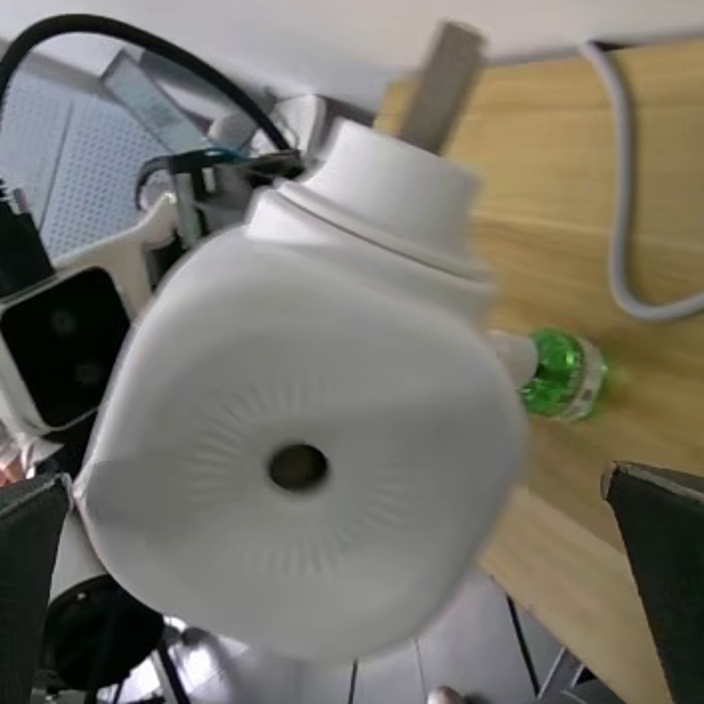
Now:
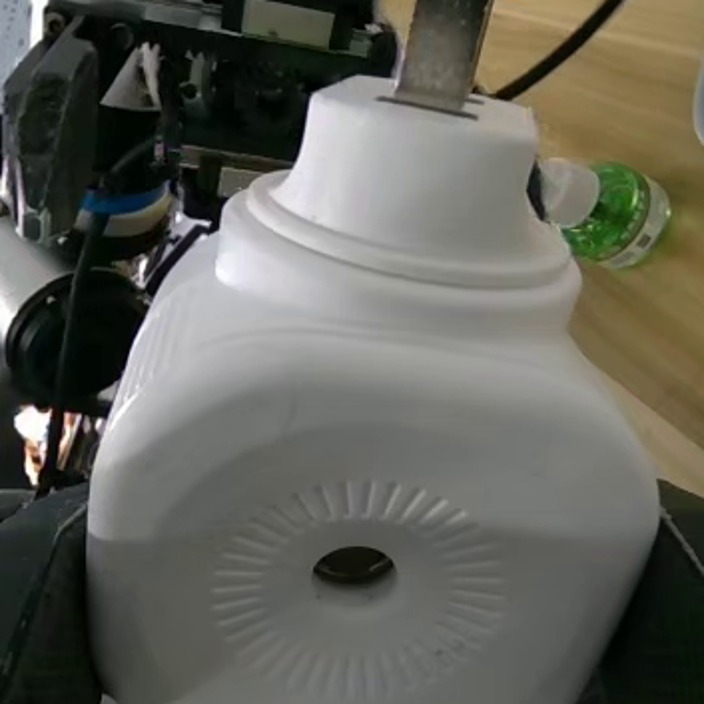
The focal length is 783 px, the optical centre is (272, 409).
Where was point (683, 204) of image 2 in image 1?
[616, 360]
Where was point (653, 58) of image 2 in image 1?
[572, 238]
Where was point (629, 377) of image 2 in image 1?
[594, 523]
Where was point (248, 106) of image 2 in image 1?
hidden
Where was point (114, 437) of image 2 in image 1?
moved
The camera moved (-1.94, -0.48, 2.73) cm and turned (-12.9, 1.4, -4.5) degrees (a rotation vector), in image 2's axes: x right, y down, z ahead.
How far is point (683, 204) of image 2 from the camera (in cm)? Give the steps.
Match in image 1: (616, 360)
Lens distortion: small
Corrected for the turn = (616, 360) rotated by (12.9, -1.4, 4.5) degrees = (615, 207)
Disparity in x = 615 - 683 = -68 px
Pixels from centre = 615 - 272 = 343 px
Depth = (focal length × move right - pixels from centre × move ahead) / disparity = (783 × (-1.94) - 343 × 2.73) / (-68) = (-1519.02 - 936.39) / (-68) = -2455.41 / (-68) = 36.1 cm
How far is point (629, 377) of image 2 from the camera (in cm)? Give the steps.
Match in image 1: (594, 523)
Lens distortion: small
Corrected for the turn = (594, 523) rotated by (12.9, -1.4, 4.5) degrees = (566, 369)
Disparity in x = 566 - 629 = -63 px
Pixels from centre = 566 - 272 = 294 px
Depth = (focal length × move right - pixels from centre × move ahead) / disparity = (783 × (-1.94) - 294 × 2.73) / (-63) = (-1519.02 - 802.62) / (-63) = -2321.64 / (-63) = 36.9 cm
